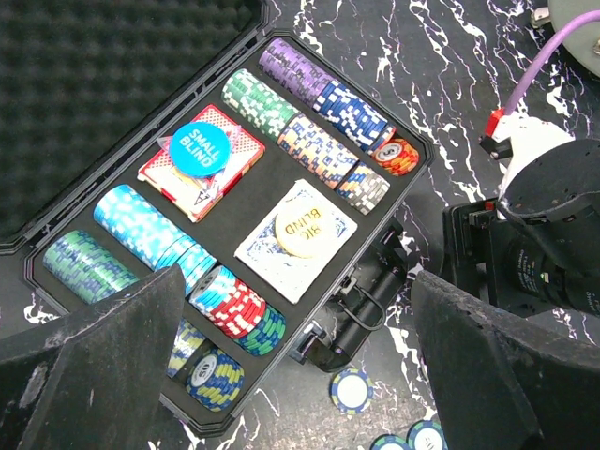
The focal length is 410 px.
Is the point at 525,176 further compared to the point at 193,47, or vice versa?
the point at 193,47

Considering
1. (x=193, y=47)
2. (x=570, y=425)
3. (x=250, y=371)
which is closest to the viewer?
(x=570, y=425)

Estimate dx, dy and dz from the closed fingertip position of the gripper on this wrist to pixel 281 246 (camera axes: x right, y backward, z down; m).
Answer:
(-0.013, -0.184, -0.002)

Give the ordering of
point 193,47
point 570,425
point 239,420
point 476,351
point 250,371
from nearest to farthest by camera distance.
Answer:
1. point 570,425
2. point 476,351
3. point 250,371
4. point 239,420
5. point 193,47

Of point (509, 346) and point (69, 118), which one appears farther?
point (69, 118)

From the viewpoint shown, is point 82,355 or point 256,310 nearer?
point 82,355

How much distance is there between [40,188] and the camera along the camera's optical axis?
330 mm

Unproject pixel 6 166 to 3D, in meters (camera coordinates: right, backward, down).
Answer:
(-0.230, -0.315, -0.046)

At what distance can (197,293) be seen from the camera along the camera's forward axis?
1.062 ft

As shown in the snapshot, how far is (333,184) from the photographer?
36.6cm

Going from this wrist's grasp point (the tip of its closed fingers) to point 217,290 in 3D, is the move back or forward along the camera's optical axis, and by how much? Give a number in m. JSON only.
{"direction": "forward", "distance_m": 0.167}

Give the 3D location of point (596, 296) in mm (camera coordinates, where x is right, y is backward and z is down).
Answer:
(175, -235, 42)

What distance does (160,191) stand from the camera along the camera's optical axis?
33.9cm

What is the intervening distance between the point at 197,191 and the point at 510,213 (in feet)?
0.771

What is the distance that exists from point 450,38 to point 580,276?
385 mm

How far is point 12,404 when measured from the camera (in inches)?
2.43

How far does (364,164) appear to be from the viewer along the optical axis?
36.9cm

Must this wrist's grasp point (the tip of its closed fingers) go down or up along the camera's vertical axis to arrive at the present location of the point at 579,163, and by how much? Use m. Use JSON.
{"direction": "up", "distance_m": 0.050}

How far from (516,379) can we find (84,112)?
14.47 inches

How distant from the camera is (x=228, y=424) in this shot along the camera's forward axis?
1.007 feet

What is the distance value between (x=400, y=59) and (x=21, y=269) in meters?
0.460

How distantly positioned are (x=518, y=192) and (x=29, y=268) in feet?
1.143

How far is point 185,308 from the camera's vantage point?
1.062 ft

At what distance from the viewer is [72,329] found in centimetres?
8.7

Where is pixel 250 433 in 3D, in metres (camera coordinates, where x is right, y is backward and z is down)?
(-0.043, -0.353, 0.184)

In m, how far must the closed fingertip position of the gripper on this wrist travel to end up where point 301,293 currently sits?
0.190

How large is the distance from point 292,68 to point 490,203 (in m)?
0.213
